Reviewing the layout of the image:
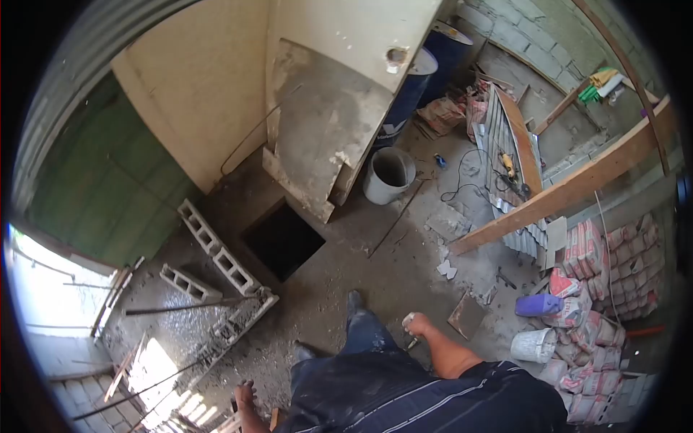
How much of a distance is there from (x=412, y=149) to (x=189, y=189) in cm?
177.7

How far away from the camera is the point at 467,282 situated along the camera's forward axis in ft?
4.937

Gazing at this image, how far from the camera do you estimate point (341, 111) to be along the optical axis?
2.772 ft

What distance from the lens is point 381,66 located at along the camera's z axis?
2.067ft

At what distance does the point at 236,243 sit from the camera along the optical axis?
4.330 feet

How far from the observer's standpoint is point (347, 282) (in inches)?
53.54

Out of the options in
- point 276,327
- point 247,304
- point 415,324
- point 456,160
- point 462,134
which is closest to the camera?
point 415,324

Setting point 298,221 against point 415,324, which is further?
point 298,221

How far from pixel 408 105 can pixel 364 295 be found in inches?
45.31

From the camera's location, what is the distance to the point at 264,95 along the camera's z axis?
1.106 metres

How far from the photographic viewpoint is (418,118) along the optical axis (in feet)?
6.508

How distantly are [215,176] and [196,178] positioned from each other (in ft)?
0.455

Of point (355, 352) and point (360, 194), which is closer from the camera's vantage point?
point (355, 352)

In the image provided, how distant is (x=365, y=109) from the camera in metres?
0.785

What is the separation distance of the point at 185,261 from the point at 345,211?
1.176 metres

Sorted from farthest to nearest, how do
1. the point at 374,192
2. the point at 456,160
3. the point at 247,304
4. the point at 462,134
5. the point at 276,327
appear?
the point at 462,134 > the point at 456,160 > the point at 374,192 > the point at 276,327 > the point at 247,304

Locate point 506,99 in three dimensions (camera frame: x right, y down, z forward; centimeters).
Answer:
(165.7, -132.8, 166.5)

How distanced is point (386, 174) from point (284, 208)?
28.41 inches

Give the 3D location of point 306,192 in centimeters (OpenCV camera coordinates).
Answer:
(-28.1, -18.9, 135.4)

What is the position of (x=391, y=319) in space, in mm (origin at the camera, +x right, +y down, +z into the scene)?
(256, 606, 1297)

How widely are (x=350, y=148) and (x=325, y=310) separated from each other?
0.934 metres

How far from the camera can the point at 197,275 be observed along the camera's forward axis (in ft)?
3.880

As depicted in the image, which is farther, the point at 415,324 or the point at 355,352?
the point at 415,324
